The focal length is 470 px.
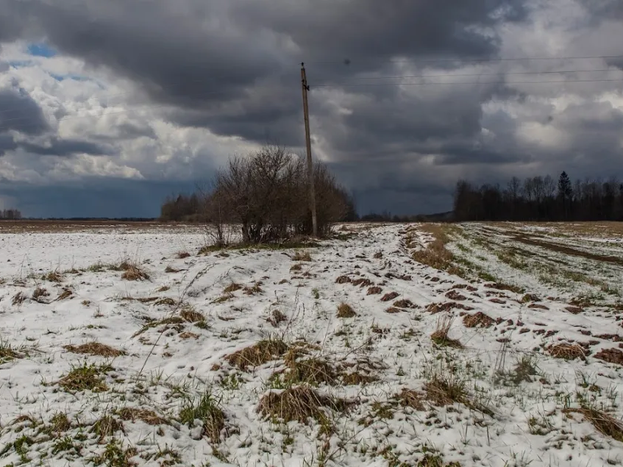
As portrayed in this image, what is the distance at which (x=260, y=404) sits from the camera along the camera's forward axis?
4.67 metres

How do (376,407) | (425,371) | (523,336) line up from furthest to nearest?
(523,336), (425,371), (376,407)

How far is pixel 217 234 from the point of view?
73.3 feet

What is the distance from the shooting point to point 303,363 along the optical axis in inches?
220

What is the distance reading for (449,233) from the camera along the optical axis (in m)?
40.0

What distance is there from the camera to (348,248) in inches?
861

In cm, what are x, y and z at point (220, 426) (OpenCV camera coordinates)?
(-85, 178, 428)

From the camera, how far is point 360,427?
436cm

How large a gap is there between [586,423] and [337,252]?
15093 millimetres

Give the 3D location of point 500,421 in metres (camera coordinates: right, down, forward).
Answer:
(1.74, 1.74, 4.55)

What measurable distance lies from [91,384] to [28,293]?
4949 mm

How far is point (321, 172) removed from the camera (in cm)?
3533

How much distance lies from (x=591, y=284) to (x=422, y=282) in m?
4.17

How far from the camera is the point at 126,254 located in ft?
69.0

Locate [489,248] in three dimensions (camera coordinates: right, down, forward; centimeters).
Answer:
(886, 78, 2454)

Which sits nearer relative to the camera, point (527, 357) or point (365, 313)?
point (527, 357)

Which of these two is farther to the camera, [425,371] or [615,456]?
[425,371]

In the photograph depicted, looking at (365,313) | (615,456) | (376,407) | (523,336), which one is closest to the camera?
(615,456)

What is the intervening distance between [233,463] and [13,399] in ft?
7.99

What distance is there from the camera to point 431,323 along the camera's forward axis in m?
7.89

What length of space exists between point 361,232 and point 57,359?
38.0 meters

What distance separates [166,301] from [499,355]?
583 centimetres

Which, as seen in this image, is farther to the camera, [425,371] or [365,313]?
[365,313]
